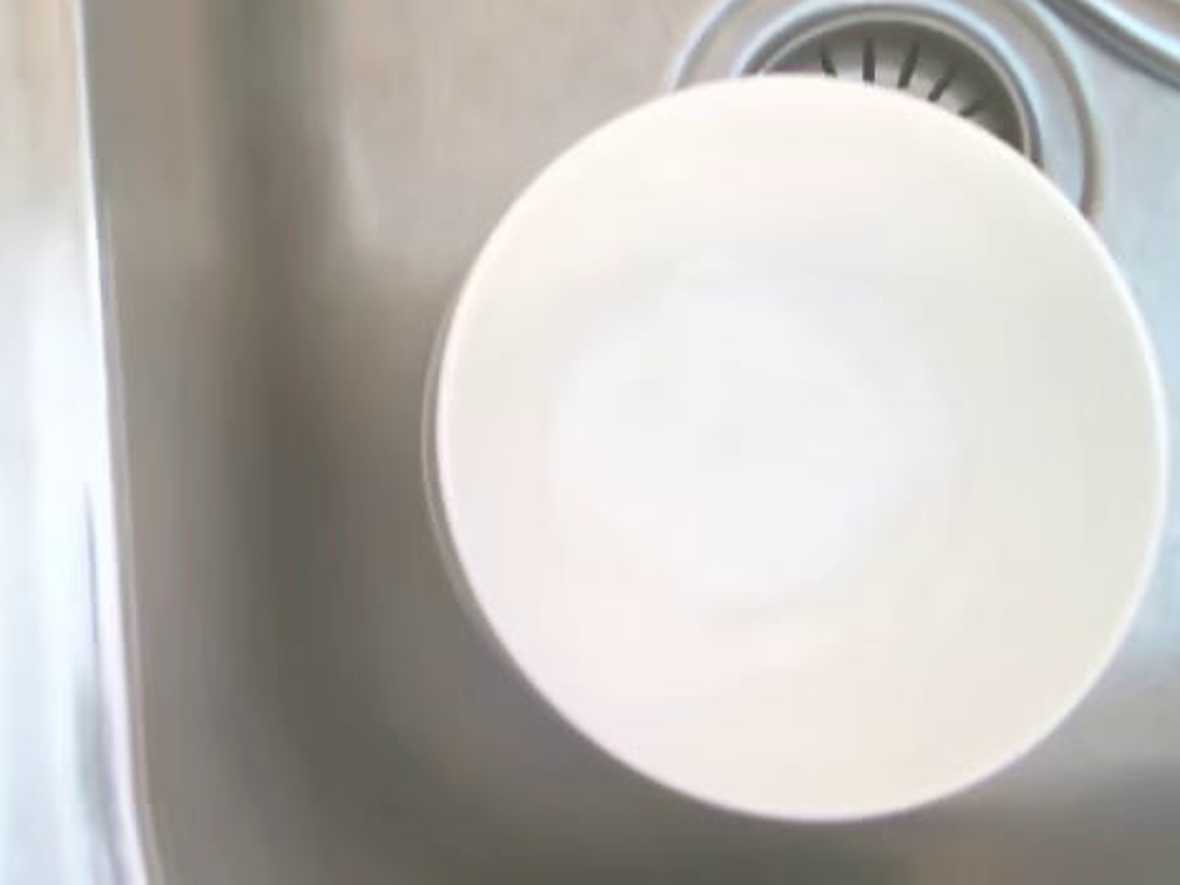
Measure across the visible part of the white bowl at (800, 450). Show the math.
Actual size: about 15.5 cm
Edges: (798, 81), (798, 818)
Size in pixels = 818 - 81 = 737 px
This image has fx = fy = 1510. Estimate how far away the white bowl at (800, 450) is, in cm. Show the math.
Depth = focal length * actual size / size in pixels = 1510 * 15.5 / 737 = 31.8 cm
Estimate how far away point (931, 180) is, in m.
0.332
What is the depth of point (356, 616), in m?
0.415
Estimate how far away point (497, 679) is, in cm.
42.3
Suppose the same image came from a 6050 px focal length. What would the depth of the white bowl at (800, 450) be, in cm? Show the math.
Depth = focal length * actual size / size in pixels = 6050 * 15.5 / 737 = 127.2 cm
